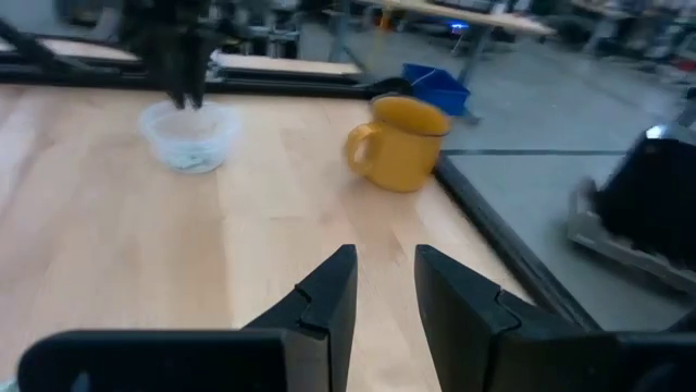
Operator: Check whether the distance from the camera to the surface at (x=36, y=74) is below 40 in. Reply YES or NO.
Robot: YES.
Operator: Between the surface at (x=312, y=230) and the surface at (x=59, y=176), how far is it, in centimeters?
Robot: 27.5 cm.
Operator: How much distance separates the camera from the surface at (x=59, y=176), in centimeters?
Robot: 37.0 cm.
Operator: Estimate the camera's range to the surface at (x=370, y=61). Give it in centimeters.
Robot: 331.3 cm.
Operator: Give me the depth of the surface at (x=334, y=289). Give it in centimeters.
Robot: 7.4 cm.
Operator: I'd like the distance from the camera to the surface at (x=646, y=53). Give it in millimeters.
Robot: 4757 mm.
